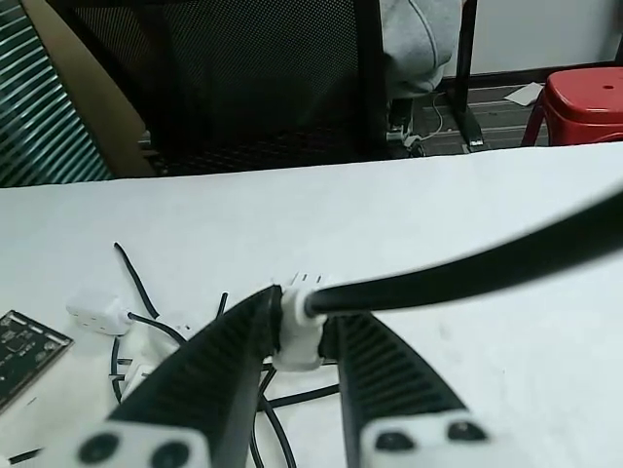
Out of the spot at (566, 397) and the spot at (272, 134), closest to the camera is the spot at (566, 397).
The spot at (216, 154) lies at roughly 0.730 m from the camera.
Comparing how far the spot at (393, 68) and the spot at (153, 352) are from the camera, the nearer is the spot at (153, 352).
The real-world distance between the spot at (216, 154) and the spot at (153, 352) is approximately 0.471 m.
